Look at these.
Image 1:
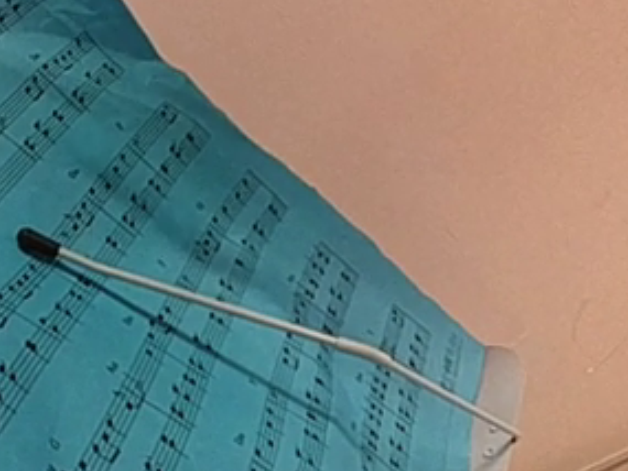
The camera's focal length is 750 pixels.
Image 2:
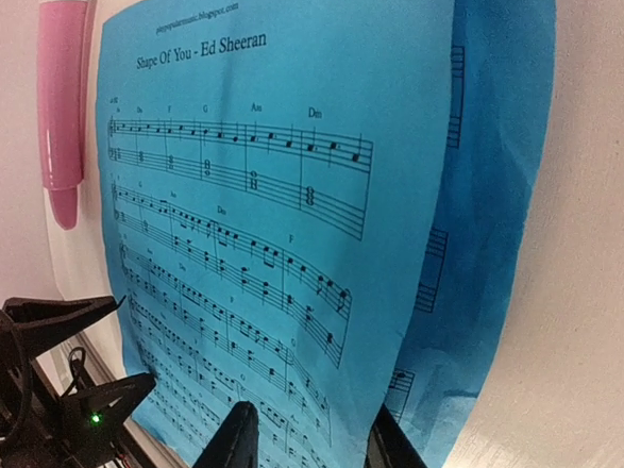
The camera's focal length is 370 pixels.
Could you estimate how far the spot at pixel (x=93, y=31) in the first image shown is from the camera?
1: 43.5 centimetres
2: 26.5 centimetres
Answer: 2
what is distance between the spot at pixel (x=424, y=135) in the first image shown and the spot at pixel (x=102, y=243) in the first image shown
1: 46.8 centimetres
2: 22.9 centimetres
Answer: 1
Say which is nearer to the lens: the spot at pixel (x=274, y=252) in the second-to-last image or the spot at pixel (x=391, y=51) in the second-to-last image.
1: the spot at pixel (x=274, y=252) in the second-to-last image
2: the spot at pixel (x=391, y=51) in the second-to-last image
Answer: 1
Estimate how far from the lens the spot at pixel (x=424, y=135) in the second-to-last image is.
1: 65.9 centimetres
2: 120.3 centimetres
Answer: 1
